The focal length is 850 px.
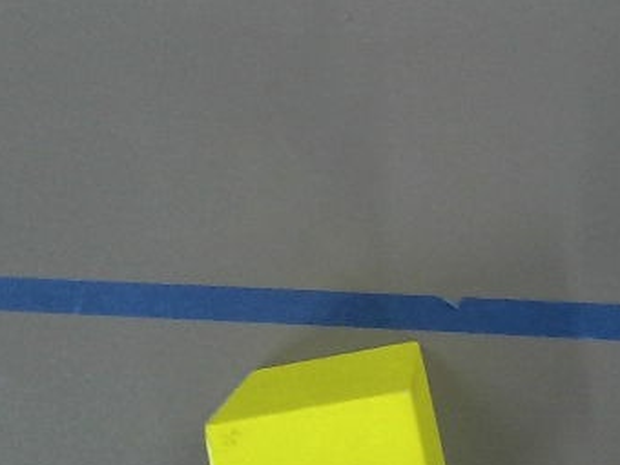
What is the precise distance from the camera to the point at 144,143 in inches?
10.07

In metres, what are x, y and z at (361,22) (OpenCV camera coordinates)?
(0.015, -0.061, 0.240)

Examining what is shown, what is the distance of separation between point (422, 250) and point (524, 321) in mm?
35

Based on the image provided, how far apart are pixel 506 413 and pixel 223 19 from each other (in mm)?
141

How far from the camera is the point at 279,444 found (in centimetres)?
20.5

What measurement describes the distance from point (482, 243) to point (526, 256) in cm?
1.3

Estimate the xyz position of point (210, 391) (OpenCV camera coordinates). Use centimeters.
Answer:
(-2.9, 4.7, 26.1)

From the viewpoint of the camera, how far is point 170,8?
25.0cm

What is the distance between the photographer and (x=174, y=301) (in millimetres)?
259

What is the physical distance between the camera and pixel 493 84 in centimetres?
23.6

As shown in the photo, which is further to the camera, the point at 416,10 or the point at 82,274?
the point at 82,274

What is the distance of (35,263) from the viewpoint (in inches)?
10.46

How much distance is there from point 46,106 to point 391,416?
0.140 m

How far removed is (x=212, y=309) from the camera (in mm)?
258

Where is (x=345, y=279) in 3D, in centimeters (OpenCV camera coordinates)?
(1.0, 1.4, 25.0)

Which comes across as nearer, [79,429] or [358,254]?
[358,254]

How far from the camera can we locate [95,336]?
26.5cm

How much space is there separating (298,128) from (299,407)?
0.083 m

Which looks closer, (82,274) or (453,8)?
(453,8)

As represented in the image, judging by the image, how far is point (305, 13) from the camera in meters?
0.243

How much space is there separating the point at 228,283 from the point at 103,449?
65 mm
